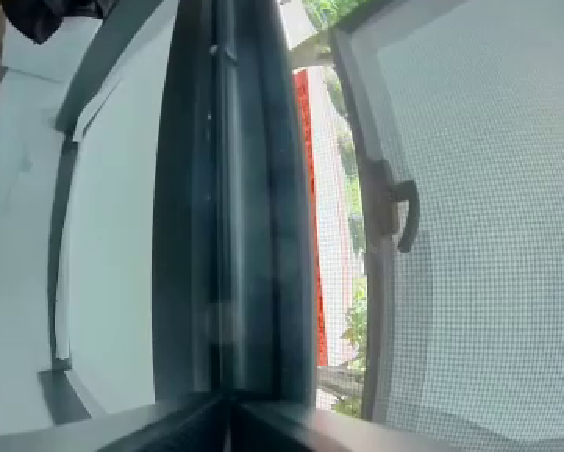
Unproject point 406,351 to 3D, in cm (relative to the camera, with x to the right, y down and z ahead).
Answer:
(20.1, 18.0, 32.3)

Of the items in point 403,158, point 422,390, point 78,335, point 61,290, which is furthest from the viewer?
point 61,290

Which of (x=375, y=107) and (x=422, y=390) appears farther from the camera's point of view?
(x=375, y=107)

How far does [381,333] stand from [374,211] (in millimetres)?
186

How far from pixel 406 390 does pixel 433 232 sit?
0.785ft

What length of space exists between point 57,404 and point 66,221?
0.59 m

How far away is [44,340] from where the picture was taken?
0.46m

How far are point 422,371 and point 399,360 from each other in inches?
1.57

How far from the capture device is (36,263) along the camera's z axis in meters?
0.50

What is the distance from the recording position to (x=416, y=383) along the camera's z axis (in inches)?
11.70

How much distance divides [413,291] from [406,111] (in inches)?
11.39

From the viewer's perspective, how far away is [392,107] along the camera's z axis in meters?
0.41

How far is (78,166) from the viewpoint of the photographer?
2.044 ft

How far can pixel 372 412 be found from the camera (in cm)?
30.3

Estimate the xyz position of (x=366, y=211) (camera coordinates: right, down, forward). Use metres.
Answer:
(0.135, -0.024, 0.385)

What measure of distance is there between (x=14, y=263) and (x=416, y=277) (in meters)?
1.04

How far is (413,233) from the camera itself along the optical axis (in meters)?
0.35

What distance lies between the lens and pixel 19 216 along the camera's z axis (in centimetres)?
48.1

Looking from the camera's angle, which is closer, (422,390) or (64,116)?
(422,390)

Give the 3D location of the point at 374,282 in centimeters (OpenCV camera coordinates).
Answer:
(14.3, 8.1, 35.5)

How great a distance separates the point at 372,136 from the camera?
0.40 metres

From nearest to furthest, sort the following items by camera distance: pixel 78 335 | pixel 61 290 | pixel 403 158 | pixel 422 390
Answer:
1. pixel 422 390
2. pixel 403 158
3. pixel 78 335
4. pixel 61 290
